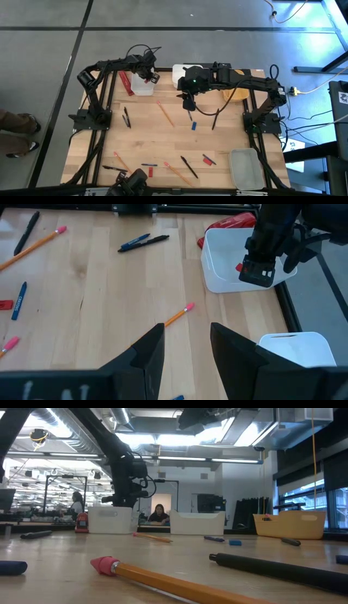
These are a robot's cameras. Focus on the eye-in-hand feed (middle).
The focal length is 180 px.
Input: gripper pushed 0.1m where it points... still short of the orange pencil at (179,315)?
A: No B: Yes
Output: B
